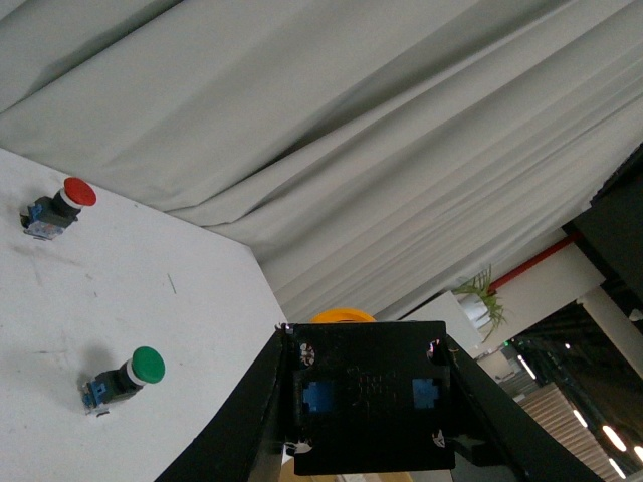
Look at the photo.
> Need depth of the red-capped button located at x=78, y=191 from the camera.
44.3 cm
> Need depth of the green-capped button located at x=148, y=366 from the camera.
38.5 cm
> Before I pick it up, is the green-capped button located at x=148, y=366 wider than 1.6 cm?
Yep
